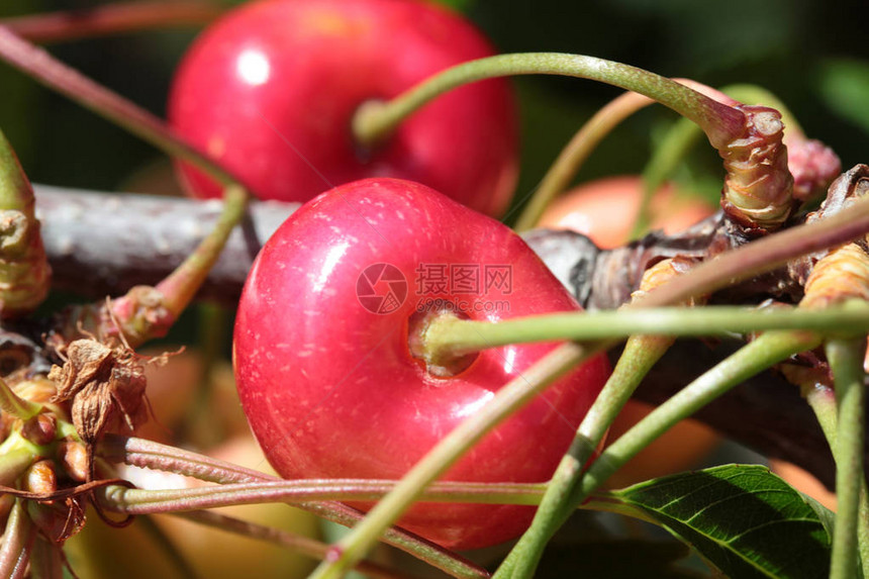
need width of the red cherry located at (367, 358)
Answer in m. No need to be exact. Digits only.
0.02
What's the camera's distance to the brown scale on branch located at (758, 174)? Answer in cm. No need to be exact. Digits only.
9
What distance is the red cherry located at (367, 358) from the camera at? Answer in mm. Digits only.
83
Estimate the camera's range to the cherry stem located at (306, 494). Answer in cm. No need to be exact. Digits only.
8
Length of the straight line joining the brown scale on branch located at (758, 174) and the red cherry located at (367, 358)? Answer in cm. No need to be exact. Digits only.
3
